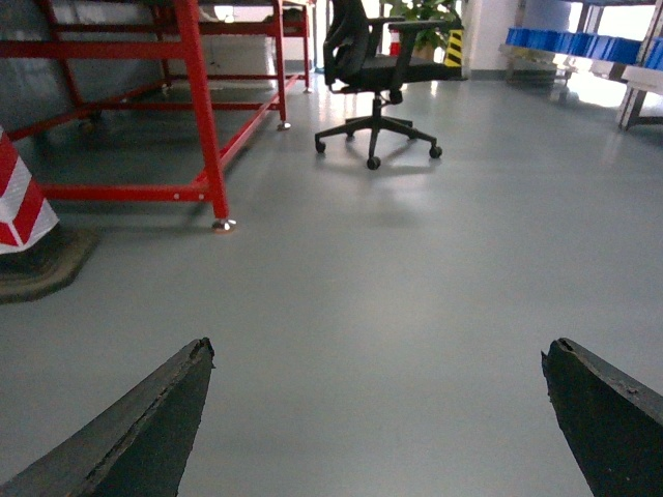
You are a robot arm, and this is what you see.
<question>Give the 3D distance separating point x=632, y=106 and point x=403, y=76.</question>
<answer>~1.648 metres.</answer>
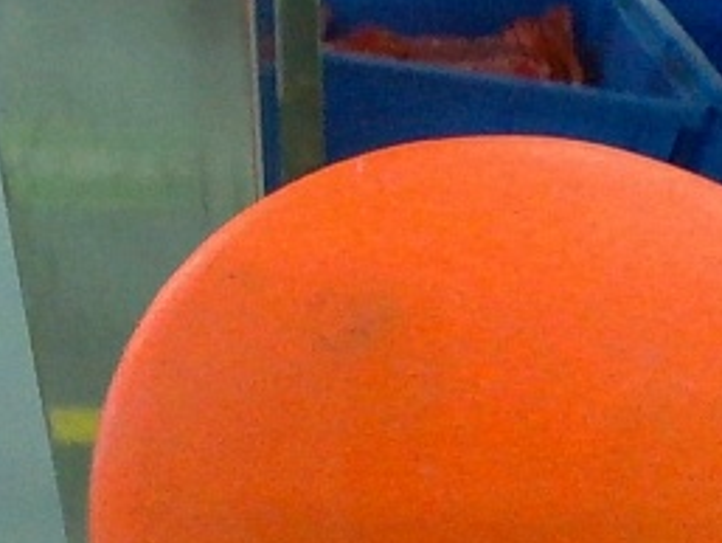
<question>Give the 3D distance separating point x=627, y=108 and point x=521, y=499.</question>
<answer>~0.836 metres.</answer>
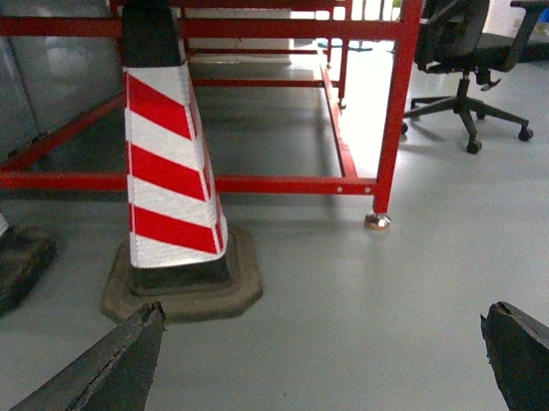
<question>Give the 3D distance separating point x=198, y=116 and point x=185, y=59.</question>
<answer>~0.117 metres.</answer>
